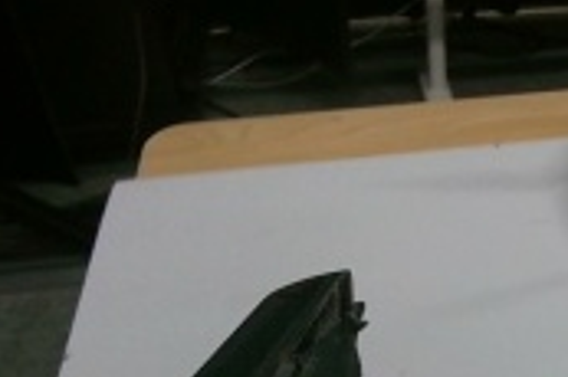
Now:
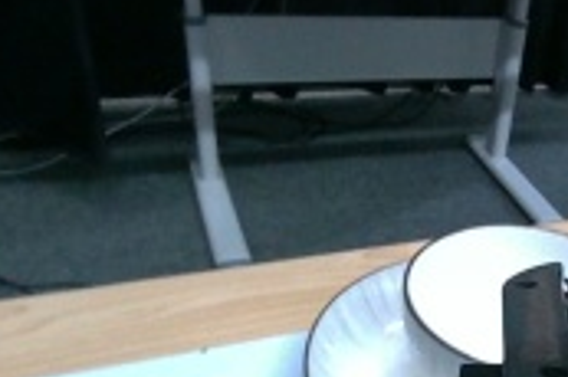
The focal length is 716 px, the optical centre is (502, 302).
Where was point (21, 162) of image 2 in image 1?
[278, 75]
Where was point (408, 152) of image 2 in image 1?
out of view
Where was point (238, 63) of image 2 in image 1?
out of view
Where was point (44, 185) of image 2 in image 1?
[297, 95]
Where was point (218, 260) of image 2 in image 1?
hidden
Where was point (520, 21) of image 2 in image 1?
out of view
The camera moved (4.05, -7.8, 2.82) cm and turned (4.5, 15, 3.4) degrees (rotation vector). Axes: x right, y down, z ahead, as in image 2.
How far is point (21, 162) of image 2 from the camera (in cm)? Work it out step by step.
In image 1: (278, 75)
Lens distortion: too large to triangulate
Depth by eye ≈ 164.5 cm
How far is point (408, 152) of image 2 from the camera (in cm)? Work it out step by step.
In image 1: out of view, so can't triangulate
Depth by eye ≈ 195.9 cm
